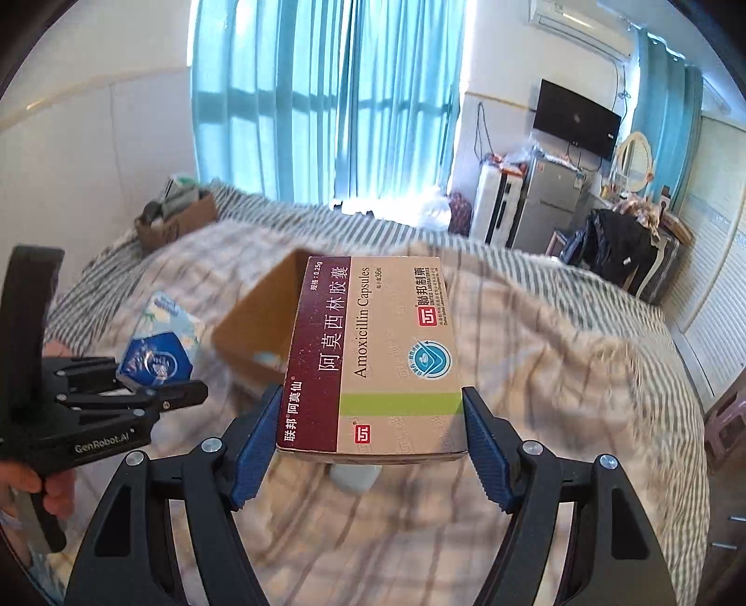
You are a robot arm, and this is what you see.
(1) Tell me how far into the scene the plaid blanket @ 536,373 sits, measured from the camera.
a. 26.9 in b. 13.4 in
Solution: b. 13.4 in
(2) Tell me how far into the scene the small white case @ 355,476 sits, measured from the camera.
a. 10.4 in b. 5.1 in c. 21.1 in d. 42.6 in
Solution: a. 10.4 in
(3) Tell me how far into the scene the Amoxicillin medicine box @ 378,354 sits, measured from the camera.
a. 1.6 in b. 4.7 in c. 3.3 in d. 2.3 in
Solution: b. 4.7 in
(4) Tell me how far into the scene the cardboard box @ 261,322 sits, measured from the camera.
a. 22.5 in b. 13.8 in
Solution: b. 13.8 in
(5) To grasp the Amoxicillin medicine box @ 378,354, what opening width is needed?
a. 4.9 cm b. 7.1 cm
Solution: b. 7.1 cm
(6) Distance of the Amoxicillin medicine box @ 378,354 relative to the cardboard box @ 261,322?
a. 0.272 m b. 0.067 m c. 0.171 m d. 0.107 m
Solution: a. 0.272 m
